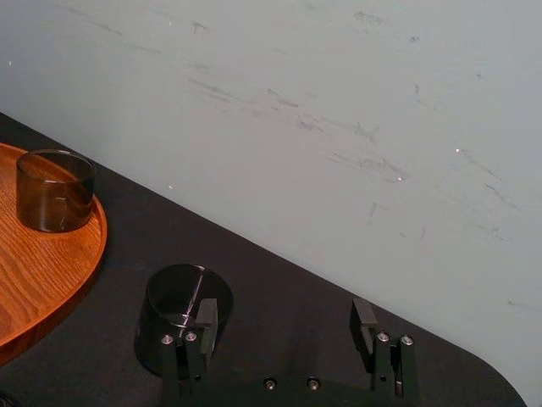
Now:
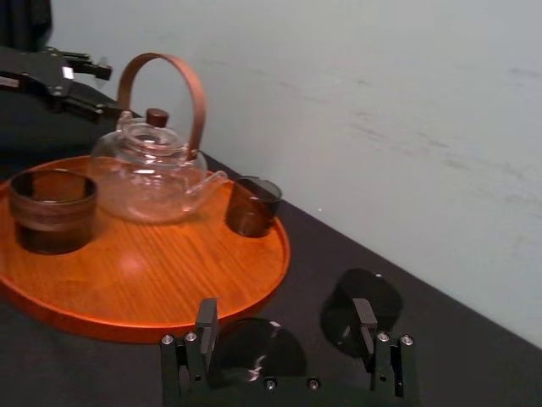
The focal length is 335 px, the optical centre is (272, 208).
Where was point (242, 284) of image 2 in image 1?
[16, 305]
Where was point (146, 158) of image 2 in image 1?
out of view
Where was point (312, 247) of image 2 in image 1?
[150, 234]
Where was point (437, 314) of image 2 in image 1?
[294, 297]
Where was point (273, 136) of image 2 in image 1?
[102, 97]
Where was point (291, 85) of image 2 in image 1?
[114, 28]
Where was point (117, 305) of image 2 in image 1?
out of view
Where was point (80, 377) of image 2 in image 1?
out of view
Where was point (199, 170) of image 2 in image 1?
out of view
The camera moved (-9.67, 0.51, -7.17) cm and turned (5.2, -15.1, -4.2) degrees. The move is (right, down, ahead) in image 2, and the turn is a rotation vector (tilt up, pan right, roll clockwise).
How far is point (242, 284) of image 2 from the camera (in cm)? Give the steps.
Same point in image 1: (16, 305)
Lens distortion: small
Without the rotation = (16, 305) rotated by (-5.2, 15.1, 4.2) degrees = (124, 308)
Parallax in x = 124 − 242 = -118 px
Pixels from centre = 124 − 272 = -148 px
Depth = (focal length × move right − pixels from centre × move ahead) / parallax = (335 × (-9.67) − (-148) × (-7.17)) / (-118) = (-3239.45 − 1061.16) / (-118) = -4300.61 / (-118) = 36.4 cm
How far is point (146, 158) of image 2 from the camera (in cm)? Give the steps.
Same point in image 1: out of view, so can't triangulate
Depth ≈ 36.6 cm
